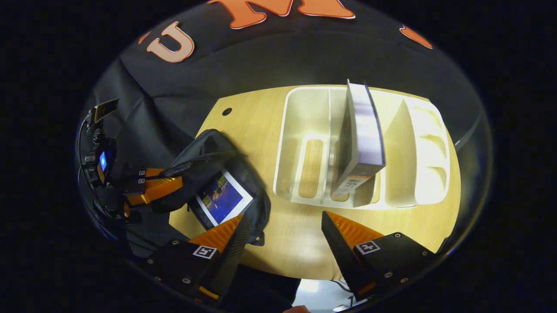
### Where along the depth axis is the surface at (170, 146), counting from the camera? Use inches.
28.2 in

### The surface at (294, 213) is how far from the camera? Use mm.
324 mm

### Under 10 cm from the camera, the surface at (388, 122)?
no

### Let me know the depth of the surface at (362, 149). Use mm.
105 mm

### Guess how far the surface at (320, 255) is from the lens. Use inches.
9.7 in

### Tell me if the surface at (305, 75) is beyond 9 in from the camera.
yes

